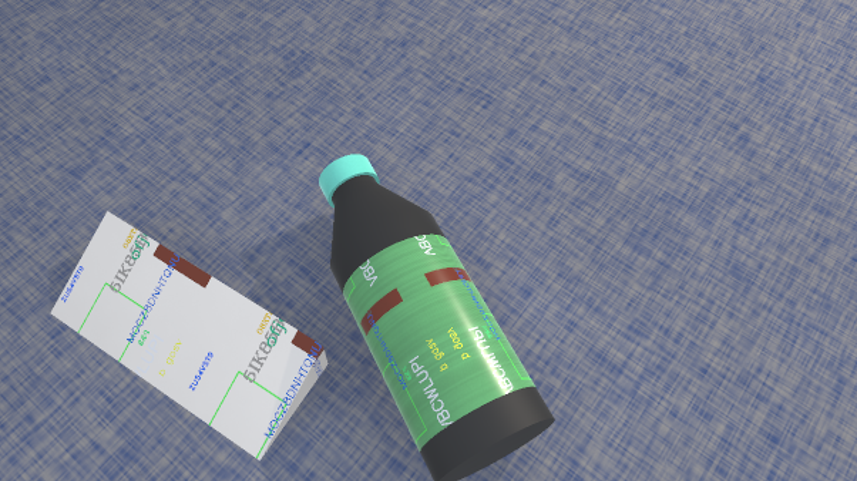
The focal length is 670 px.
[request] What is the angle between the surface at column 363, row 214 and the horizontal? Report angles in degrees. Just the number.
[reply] 30
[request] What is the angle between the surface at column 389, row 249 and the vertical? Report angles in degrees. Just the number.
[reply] 81
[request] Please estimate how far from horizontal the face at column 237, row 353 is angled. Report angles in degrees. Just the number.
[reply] 26
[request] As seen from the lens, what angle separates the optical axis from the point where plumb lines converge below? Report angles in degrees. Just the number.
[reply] 29
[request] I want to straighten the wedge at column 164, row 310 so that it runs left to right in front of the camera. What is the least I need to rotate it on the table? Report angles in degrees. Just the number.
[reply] 31
